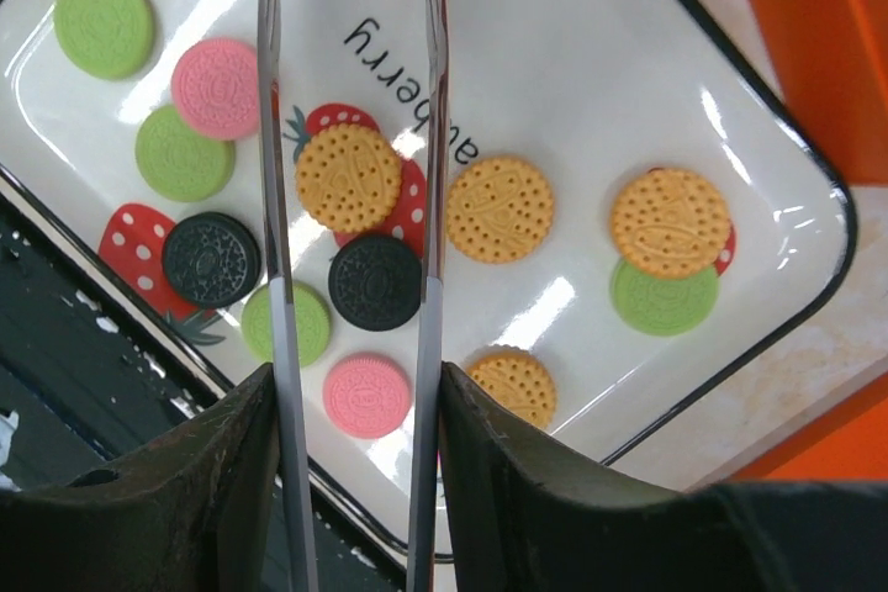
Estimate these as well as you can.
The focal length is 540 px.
The range from the camera to the tray is 23.1 centimeters.
For the orange cookie at x=670, y=218, the width is 4.9 centimeters.
